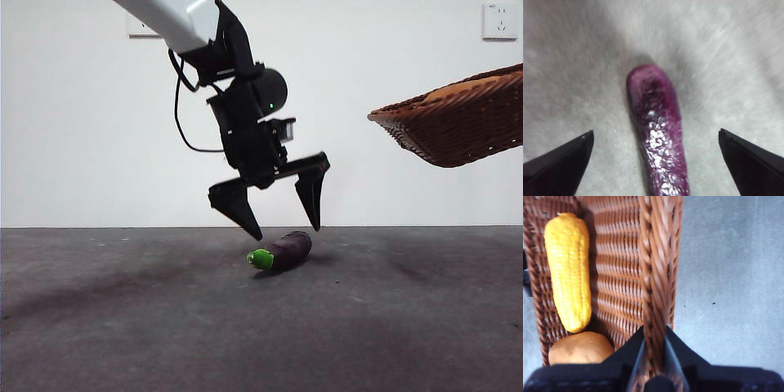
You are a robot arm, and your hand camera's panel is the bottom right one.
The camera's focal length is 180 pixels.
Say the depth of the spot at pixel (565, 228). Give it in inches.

7.4

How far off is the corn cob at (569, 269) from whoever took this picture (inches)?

7.7

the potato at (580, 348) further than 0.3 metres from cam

no

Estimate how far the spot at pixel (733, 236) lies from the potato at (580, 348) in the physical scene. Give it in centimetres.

28.5

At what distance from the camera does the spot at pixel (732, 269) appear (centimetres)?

31.5

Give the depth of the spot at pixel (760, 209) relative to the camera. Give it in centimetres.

29.5

